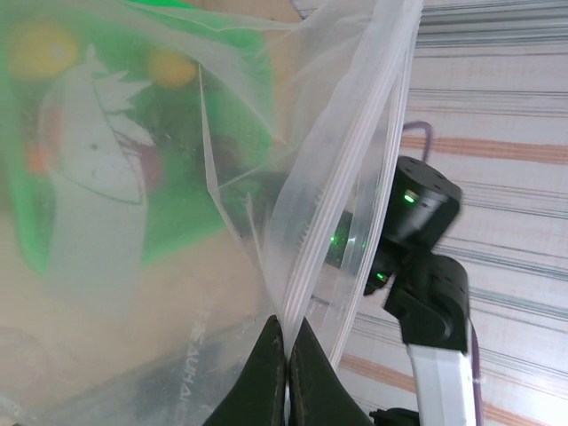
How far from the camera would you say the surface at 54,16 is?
Roughly 319 millimeters
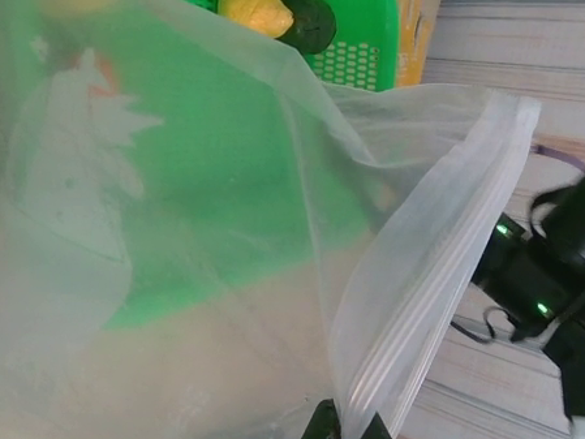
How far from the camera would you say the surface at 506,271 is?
Roughly 356 millimeters
